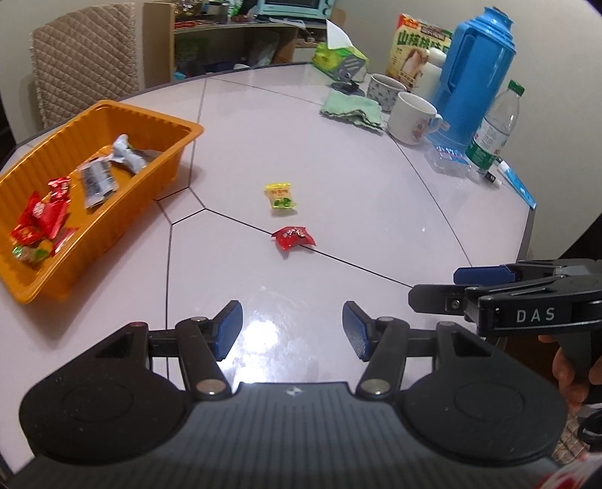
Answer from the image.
Work out how far the small yellow-and-green snack packet near (x=280, y=196) is from the camera's viewpoint.

32.6 cm.

Work out how far the spot at pixel (x=210, y=203) is from the camera's viewpoint.

31.8 cm.

Work out how far the pale glossy table near (x=376, y=196) is from the camera's viewpoint.

38.2 cm.

Work out how far the orange ribbed plastic tray near (x=162, y=166) is from the camera's viewpoint.

27.5 cm.

